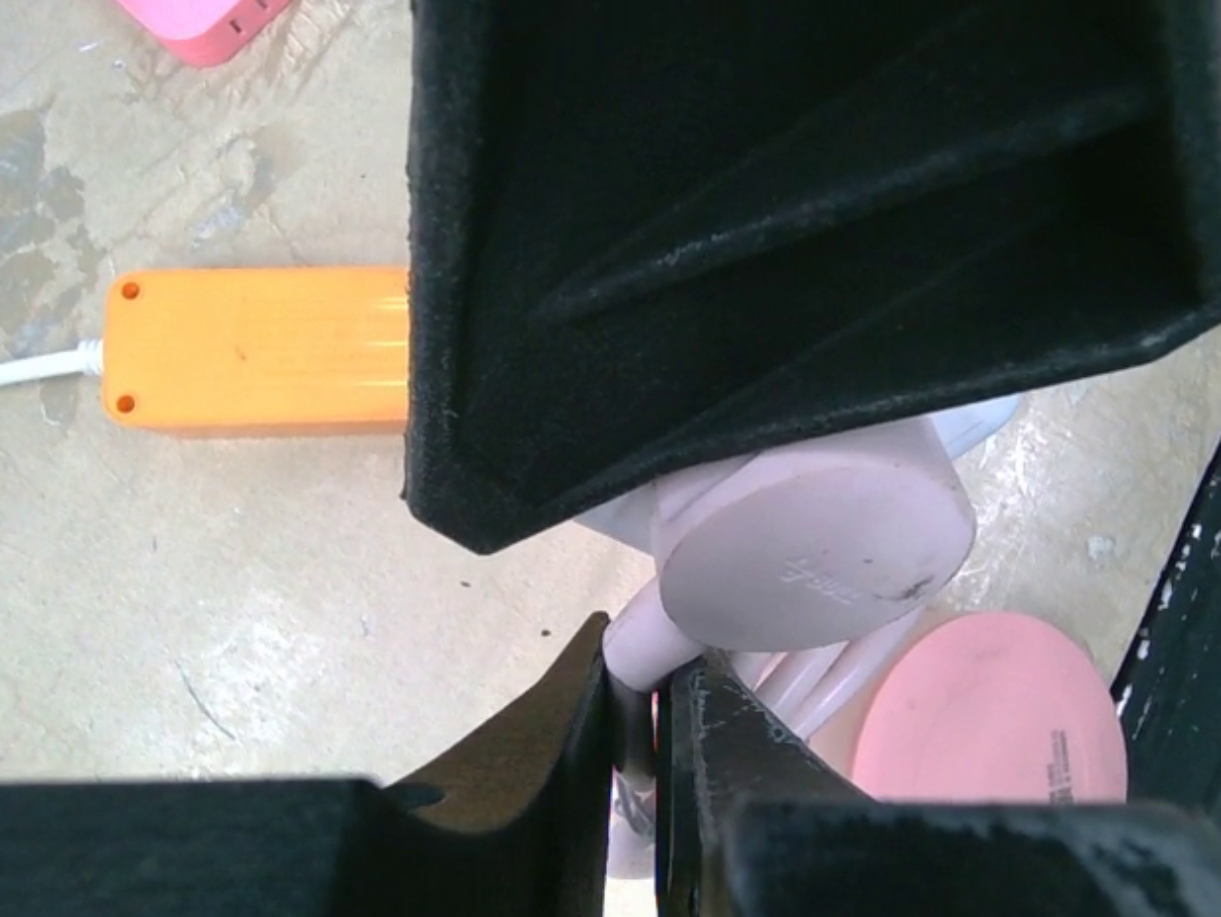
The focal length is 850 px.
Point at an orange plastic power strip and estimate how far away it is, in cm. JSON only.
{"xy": [249, 354], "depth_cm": 26.4}
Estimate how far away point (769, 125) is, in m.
0.063
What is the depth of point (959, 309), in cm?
7.4
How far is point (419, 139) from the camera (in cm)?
5.8
